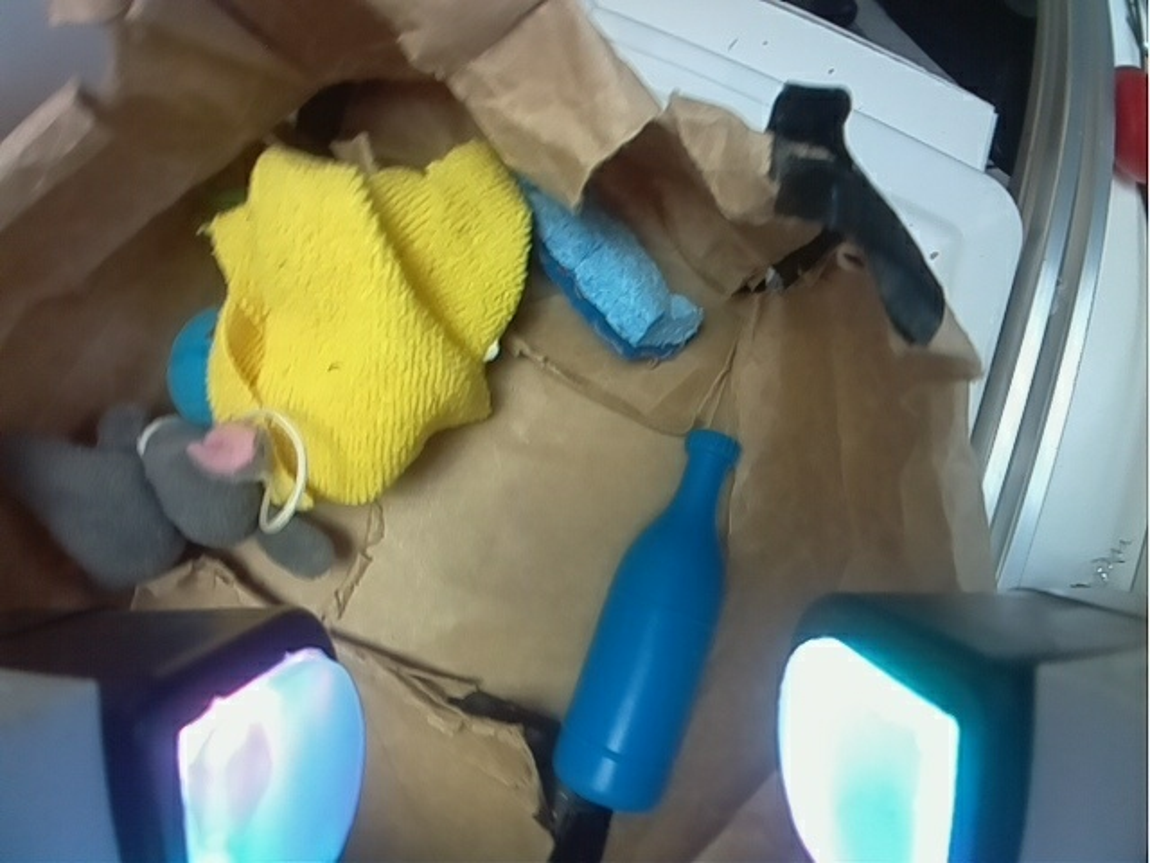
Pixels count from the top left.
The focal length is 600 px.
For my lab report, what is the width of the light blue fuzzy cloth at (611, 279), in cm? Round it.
3
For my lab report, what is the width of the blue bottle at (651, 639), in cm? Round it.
3
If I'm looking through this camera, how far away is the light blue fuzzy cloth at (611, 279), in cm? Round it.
17
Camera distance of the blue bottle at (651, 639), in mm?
164
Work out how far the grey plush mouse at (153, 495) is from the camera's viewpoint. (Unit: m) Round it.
0.15
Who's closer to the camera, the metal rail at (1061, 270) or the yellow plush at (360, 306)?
yellow plush
